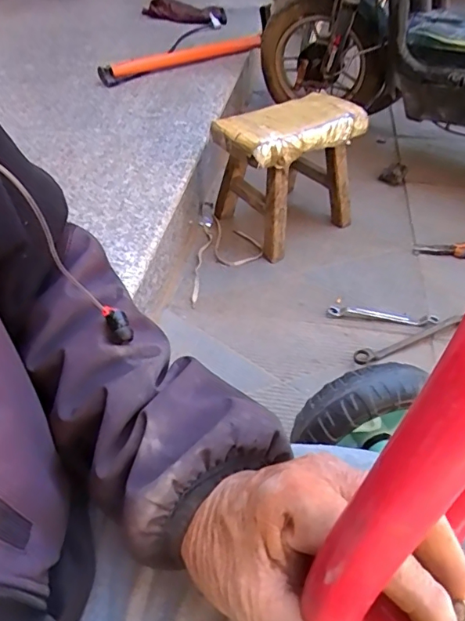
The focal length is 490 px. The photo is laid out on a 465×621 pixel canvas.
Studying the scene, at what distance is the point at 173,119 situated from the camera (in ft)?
3.736

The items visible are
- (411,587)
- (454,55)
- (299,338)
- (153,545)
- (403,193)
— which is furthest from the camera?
(403,193)

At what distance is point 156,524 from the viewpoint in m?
0.239

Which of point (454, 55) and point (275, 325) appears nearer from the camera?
point (275, 325)

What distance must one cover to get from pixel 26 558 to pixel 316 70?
4.529 feet

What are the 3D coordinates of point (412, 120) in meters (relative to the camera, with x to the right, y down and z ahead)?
(0.451, -0.475, 1.232)

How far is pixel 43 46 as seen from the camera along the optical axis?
150.8 cm

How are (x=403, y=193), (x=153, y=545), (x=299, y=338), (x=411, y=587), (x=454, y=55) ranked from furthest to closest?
1. (x=403, y=193)
2. (x=454, y=55)
3. (x=299, y=338)
4. (x=153, y=545)
5. (x=411, y=587)

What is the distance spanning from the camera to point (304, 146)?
3.084 ft

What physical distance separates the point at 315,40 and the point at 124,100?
539 mm

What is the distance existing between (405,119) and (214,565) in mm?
1288

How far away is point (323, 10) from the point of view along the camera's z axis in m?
1.079

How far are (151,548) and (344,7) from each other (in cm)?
122.9

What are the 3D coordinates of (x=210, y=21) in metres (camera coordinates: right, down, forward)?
(-0.071, -0.916, 1.566)

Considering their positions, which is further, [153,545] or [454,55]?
[454,55]

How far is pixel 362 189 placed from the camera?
1.217 meters

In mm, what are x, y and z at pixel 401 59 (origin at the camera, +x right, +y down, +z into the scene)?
(372, -551, 1086)

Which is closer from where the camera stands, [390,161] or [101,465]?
[101,465]

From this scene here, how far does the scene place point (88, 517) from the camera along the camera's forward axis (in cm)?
31.6

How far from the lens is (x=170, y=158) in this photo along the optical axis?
100.1cm

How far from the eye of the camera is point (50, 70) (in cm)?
137.8

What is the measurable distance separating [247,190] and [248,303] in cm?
25.5

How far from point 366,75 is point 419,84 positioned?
220 mm
